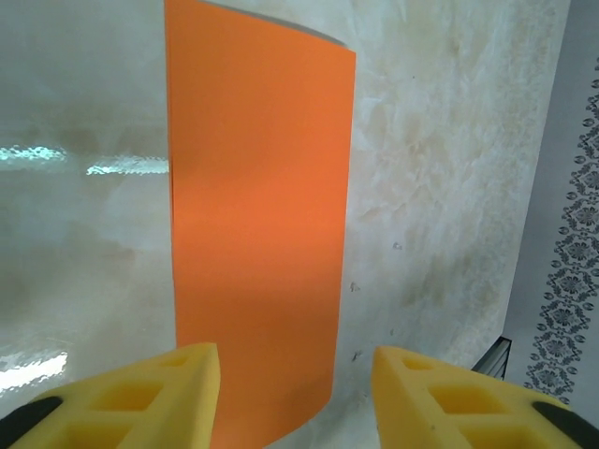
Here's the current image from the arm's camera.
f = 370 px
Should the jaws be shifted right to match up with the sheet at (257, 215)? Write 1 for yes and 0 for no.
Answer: 0
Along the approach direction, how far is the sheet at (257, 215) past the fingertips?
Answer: about 7.4 centimeters
